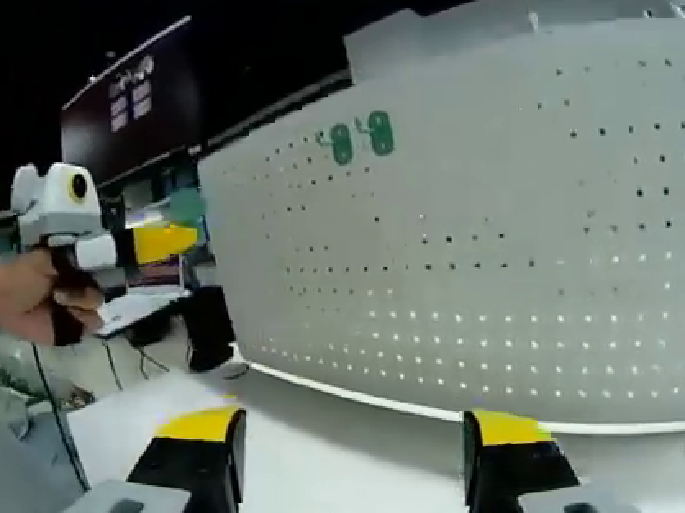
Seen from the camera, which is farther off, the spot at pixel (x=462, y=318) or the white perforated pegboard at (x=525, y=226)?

spot at pixel (x=462, y=318)

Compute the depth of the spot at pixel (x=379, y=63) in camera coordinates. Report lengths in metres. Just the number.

2.675

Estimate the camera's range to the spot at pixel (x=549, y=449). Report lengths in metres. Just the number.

0.068

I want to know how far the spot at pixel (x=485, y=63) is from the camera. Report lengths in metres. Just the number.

0.248

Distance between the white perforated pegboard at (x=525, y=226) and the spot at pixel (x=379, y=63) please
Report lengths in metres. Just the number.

2.928

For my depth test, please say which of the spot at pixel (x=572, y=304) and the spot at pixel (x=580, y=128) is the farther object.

spot at pixel (x=572, y=304)

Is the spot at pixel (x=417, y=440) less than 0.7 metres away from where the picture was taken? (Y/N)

Y

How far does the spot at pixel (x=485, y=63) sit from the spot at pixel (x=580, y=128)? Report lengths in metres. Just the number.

0.099

